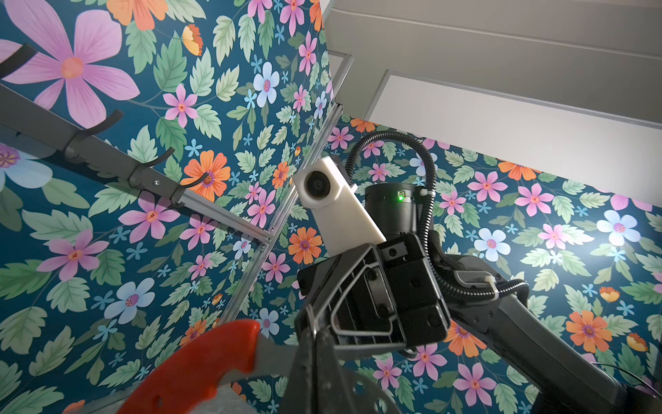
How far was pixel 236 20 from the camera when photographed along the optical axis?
1.355 ft

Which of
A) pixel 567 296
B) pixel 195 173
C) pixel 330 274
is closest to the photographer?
pixel 330 274

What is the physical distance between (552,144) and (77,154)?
3.705 ft

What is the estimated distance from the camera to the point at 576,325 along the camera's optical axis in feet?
1.873

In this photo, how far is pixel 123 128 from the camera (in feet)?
1.098

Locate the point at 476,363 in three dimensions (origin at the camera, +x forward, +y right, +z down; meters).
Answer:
(0.601, 0.415, 0.375)

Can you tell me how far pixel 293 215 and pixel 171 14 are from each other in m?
0.584

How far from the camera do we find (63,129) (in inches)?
10.03

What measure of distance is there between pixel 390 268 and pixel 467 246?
63.5cm

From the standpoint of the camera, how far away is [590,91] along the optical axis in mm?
1471

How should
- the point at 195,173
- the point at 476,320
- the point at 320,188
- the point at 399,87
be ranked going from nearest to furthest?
the point at 320,188, the point at 476,320, the point at 195,173, the point at 399,87

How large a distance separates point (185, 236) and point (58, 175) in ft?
0.777

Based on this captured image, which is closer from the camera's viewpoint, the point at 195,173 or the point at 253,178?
the point at 195,173

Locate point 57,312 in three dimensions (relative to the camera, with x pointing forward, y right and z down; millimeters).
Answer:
(345, -390, 144)

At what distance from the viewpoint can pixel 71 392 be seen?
0.403 metres

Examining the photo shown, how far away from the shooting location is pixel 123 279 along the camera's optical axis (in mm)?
419

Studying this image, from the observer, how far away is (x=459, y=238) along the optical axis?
0.685 metres

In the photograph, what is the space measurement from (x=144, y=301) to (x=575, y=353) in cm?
66.5

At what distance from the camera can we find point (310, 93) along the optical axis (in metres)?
0.708

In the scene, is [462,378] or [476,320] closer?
[476,320]

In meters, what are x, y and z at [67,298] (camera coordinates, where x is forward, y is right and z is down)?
(0.352, -0.381, 0.127)

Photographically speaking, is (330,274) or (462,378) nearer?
(330,274)

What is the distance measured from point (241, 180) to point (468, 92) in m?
0.870
